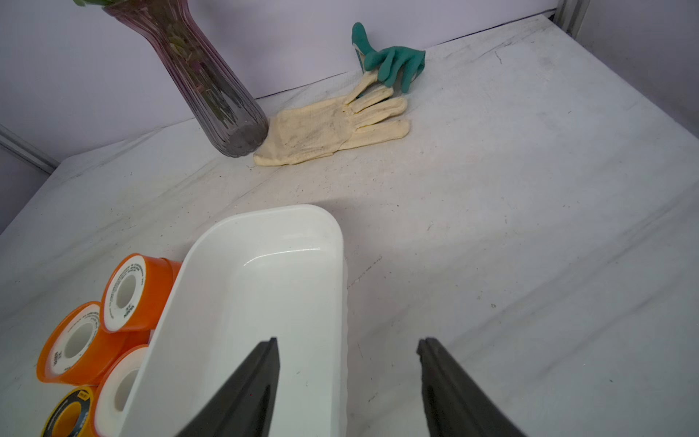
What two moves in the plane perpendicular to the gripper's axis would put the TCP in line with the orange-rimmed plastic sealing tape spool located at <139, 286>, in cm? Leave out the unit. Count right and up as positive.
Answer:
[-20.3, -7.8]
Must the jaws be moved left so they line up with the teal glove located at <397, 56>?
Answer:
No.
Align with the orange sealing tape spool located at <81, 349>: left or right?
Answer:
left
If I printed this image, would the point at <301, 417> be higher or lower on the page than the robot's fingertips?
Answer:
Lower.
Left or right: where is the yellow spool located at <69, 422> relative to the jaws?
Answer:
left
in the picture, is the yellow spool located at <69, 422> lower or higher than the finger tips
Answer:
Lower.
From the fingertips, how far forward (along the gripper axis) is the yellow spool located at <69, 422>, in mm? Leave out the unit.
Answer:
66
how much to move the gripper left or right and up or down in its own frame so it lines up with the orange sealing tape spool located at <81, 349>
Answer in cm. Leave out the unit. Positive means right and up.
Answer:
[-27.2, -14.1]
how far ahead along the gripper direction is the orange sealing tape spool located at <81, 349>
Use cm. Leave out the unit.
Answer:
10.1
